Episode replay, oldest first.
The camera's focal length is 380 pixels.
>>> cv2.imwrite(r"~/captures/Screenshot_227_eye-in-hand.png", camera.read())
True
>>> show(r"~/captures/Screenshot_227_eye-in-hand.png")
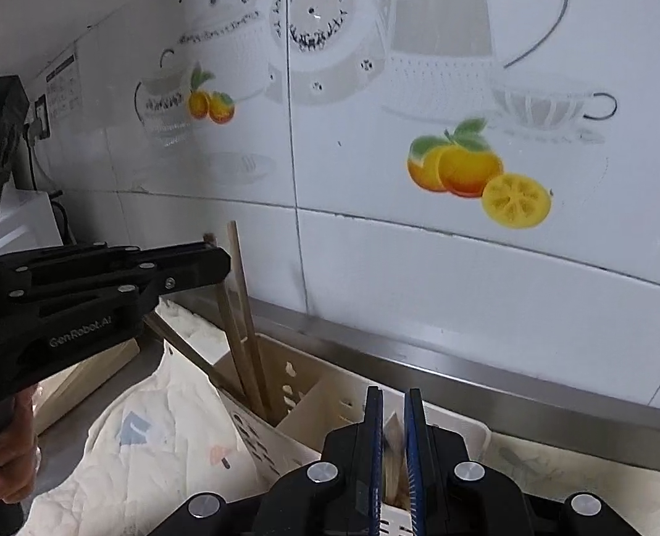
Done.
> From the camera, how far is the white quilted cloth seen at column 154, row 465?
13.2 inches
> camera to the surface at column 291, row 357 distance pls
11.3 inches
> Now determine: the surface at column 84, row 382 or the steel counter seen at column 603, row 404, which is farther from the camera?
The surface at column 84, row 382
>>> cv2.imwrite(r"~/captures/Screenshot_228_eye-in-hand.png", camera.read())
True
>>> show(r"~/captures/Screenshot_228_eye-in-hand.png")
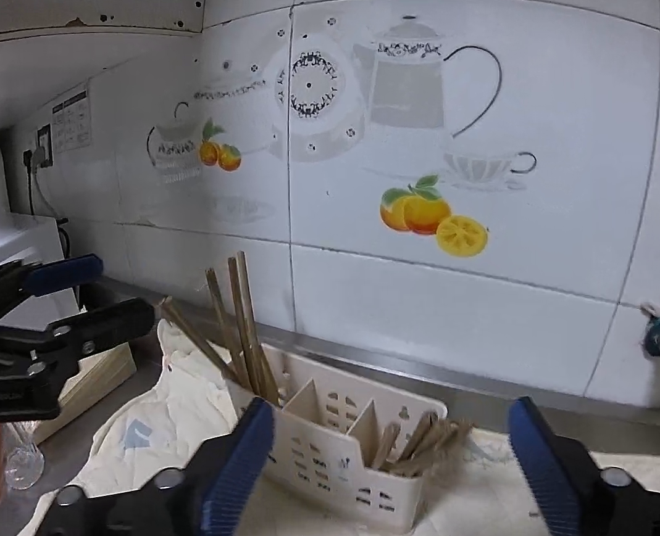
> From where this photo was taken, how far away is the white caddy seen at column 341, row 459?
10.6 inches
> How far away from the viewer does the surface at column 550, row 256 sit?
11.2 inches
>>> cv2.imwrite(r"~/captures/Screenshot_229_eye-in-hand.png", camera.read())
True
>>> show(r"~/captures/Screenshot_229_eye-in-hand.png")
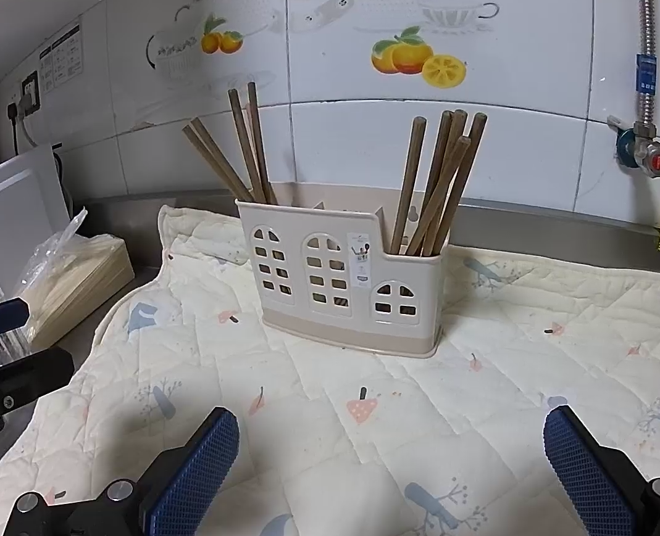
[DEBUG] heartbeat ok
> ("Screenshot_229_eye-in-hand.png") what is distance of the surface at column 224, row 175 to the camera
13.1 inches
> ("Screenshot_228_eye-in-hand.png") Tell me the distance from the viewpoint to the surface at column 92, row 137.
20.2 inches
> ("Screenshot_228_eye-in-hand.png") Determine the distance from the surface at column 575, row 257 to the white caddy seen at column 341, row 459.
10.1 inches
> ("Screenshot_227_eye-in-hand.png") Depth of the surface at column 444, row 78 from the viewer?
8.3 inches
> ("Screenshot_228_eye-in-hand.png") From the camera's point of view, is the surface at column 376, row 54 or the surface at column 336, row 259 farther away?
The surface at column 336, row 259
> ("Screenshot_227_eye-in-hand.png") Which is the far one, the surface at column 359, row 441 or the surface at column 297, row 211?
The surface at column 297, row 211
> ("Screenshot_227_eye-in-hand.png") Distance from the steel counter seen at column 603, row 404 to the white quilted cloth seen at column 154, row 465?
17.1 inches
